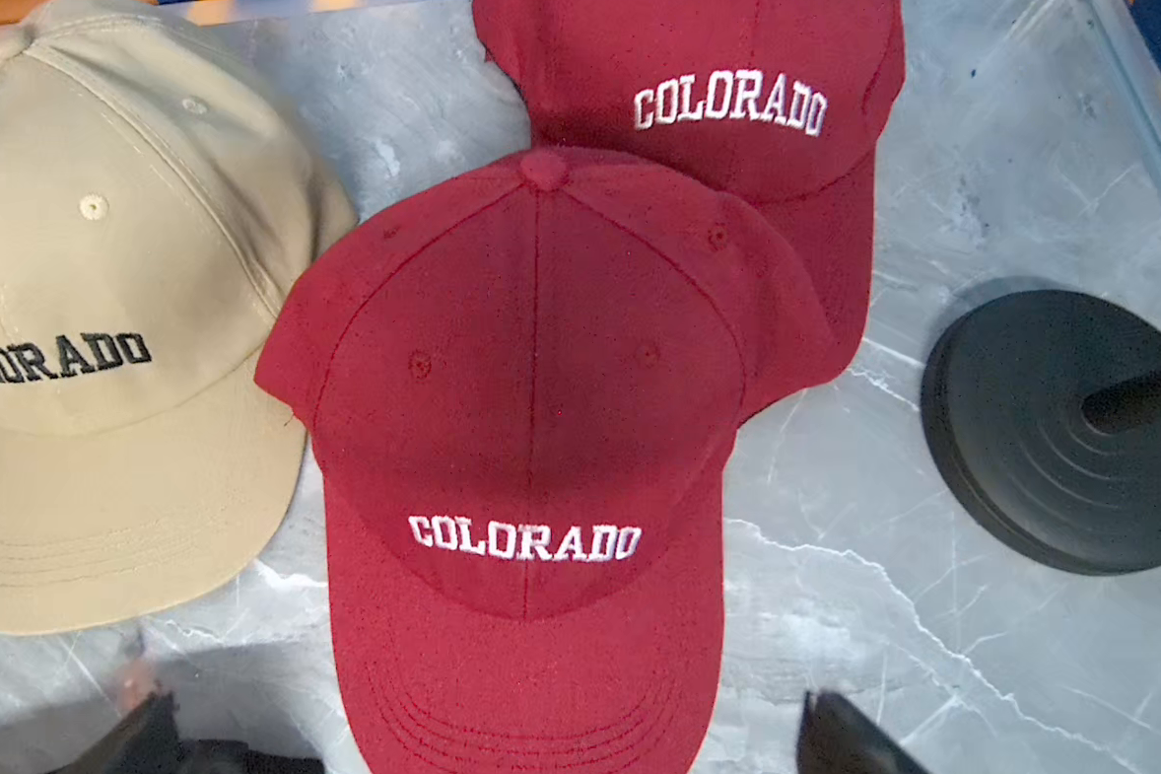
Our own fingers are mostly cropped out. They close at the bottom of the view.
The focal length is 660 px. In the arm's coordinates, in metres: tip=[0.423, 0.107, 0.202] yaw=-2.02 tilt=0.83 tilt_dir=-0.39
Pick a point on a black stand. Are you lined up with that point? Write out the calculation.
Black stand: pixel (1075, 435)
Spot straight below the gripper: (519, 668)
Offset right in the image ~ 0.228 m
Offset up in the image ~ 0.083 m
Image right, in the arm's axes = (cos(yaw), sin(yaw)) = (cos(-2.02), sin(-2.02)) = (-0.434, -0.901)
Image up, in the arm's axes = (-sin(yaw), cos(yaw)) = (0.901, -0.434)
Move = offset right * image right + offset up * image up = 0.228 * (-0.434, -0.901) + 0.083 * (0.901, -0.434) = (-0.024, -0.241) m
Target = tip + move = (0.423, 0.107) + (-0.024, -0.241) = (0.399, -0.134) m
Distance to move = sqrt((-0.024)**2 + (-0.241)**2) = 0.242 m
Lined up (within 0.02 m)? 0.242 >= 0.02, so no
